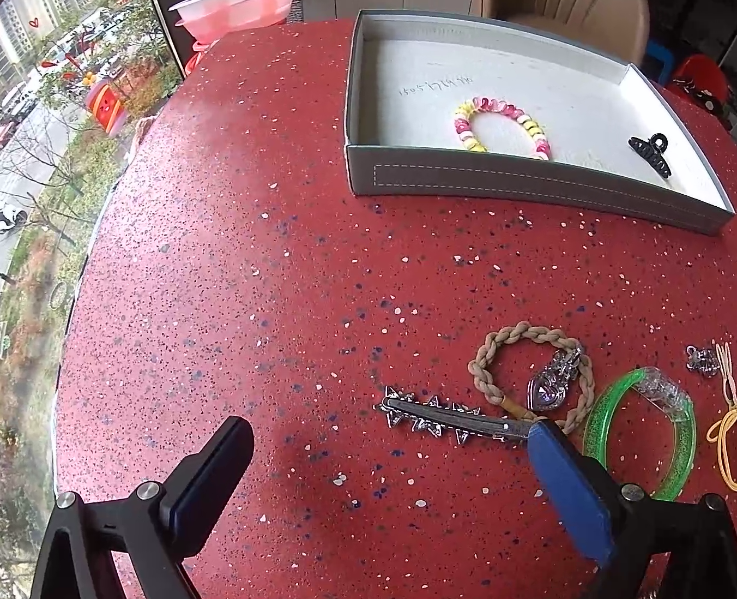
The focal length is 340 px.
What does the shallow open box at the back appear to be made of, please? Cardboard
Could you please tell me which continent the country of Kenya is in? Kenya is in Africa.
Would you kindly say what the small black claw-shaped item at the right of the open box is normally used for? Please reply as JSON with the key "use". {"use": "holding hair in place"}
depth from camera for the spiked hair clip at [440, 420]
[centimetres] about 12.4 centimetres
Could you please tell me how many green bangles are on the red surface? There is one green bangle on the red surface.
